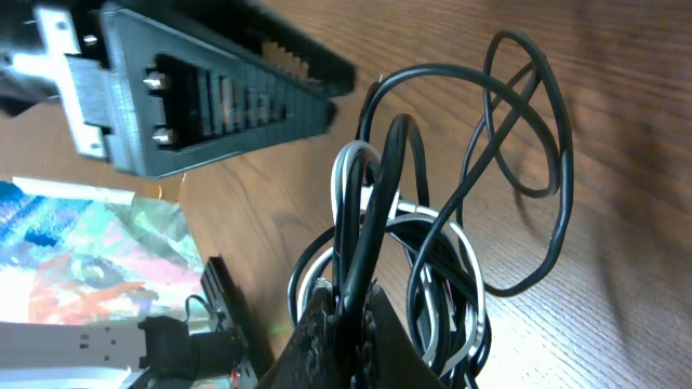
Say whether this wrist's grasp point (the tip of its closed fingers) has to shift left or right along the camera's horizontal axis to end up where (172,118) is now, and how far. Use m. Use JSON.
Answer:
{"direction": "left", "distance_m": 0.063}

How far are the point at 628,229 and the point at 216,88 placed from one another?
9.86 inches

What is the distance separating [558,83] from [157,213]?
99.0 centimetres

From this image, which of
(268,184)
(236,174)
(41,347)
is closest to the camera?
(41,347)

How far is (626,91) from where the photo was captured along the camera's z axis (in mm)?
229

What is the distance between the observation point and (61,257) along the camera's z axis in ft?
2.946

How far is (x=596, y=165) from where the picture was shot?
0.236 m

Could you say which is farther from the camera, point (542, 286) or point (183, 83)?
point (542, 286)

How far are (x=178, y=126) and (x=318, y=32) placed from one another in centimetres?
45.3

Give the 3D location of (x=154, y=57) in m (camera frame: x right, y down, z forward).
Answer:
(-0.064, -0.046, 0.117)

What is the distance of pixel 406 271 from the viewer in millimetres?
343

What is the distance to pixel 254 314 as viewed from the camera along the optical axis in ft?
1.811

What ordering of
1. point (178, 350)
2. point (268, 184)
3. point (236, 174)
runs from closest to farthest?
point (178, 350), point (268, 184), point (236, 174)

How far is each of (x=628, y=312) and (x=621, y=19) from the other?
0.636 ft

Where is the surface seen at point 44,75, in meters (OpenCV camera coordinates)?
(-0.127, -0.050, 0.148)

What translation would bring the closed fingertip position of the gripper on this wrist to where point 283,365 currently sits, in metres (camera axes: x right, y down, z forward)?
(-0.010, -0.006, -0.037)

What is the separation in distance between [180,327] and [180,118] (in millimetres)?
434

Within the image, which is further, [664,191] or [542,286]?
[542,286]

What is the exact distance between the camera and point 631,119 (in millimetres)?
225

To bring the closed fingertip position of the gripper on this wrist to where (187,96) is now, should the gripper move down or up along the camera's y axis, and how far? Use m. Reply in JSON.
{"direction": "up", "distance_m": 0.070}

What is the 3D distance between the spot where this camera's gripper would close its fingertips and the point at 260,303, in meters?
0.489

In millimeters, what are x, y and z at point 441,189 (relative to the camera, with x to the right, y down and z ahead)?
(92, -3, 326)

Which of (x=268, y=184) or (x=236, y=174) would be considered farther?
(x=236, y=174)

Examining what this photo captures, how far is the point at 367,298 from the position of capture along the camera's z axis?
8.4cm

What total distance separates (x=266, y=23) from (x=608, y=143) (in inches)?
9.04

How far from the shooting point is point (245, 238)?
2.008 ft

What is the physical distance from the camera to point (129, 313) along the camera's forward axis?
1071mm
